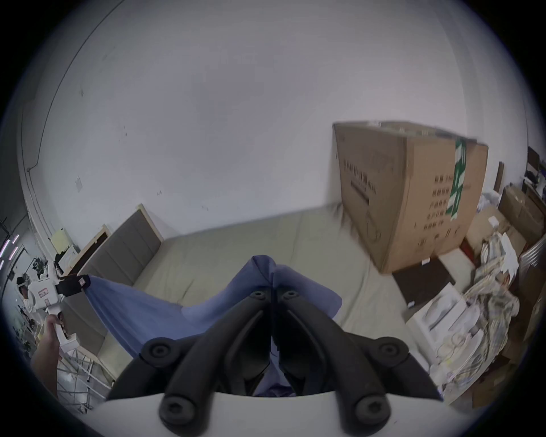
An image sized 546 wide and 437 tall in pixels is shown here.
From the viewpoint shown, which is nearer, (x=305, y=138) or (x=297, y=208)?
(x=305, y=138)

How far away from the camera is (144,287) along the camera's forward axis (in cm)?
77.0

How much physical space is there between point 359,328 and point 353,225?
0.544 m

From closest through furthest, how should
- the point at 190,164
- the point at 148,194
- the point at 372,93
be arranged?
the point at 372,93
the point at 190,164
the point at 148,194

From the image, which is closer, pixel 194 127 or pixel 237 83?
pixel 237 83

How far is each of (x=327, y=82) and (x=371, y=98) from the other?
0.920 feet

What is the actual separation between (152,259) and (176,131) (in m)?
0.960

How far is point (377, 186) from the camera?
481 millimetres

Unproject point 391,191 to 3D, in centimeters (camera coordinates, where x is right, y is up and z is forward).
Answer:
(35.7, 8.4, 39.8)

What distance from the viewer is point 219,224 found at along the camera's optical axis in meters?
1.161

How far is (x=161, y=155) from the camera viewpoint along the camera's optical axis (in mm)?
875

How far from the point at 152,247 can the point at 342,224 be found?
1437mm

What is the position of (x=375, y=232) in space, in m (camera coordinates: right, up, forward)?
(0.406, -0.055, 0.554)

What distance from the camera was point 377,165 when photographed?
449 millimetres

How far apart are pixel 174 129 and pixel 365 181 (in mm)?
1092

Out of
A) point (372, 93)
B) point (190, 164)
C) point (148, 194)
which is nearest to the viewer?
point (372, 93)

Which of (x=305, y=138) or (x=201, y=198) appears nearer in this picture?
(x=305, y=138)

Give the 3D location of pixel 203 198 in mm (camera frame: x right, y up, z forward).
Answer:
(-481, 144, 1047)

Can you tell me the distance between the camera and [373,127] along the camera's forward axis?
1.370 ft

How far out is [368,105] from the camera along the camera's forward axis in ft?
2.196

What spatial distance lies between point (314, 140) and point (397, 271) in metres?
0.775

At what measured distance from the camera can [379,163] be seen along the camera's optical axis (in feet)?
1.402

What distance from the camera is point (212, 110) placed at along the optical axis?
737 mm
